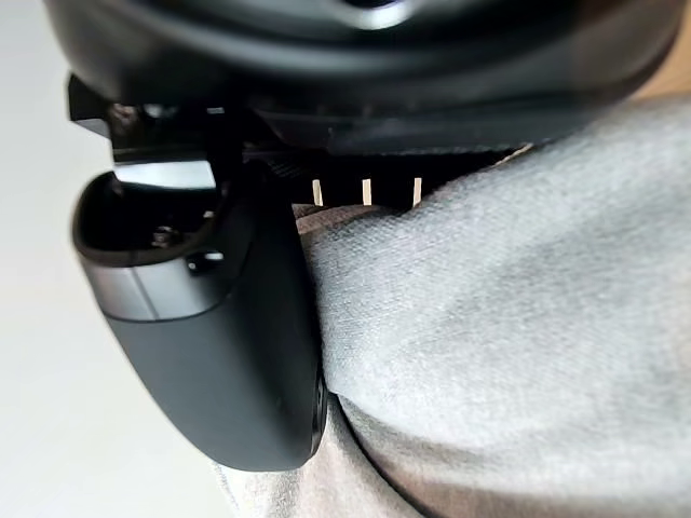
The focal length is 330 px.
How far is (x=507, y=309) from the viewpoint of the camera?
2.69 inches

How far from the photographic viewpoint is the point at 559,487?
0.240ft

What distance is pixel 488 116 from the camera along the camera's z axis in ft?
0.177

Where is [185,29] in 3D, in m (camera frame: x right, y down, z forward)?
(-0.020, -0.028, 0.039)

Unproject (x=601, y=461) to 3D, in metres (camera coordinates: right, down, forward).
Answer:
(0.052, 0.041, 0.068)

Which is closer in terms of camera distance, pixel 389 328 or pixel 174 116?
pixel 174 116

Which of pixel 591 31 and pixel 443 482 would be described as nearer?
pixel 591 31

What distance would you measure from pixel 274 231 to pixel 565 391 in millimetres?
67

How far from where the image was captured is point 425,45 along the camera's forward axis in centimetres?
4.3

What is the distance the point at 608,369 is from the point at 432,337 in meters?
0.033

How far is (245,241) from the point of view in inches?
2.11

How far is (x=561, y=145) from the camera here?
6.0 cm

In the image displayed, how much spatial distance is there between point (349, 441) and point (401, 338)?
44 millimetres

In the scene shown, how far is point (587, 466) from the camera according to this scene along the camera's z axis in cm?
6.9

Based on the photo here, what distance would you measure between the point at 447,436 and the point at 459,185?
58 mm

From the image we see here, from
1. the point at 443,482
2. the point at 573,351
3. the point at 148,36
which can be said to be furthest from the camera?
the point at 443,482

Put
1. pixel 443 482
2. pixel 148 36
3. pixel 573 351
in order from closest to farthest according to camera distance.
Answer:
pixel 148 36
pixel 573 351
pixel 443 482

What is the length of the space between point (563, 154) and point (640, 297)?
1.20 inches

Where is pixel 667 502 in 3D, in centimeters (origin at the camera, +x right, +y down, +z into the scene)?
(6.3, 4.8, 6.2)

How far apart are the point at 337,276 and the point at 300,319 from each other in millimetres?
13

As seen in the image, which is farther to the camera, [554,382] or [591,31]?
[554,382]

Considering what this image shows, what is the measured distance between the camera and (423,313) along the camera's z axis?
7.3 centimetres

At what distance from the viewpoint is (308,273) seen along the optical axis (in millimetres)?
79
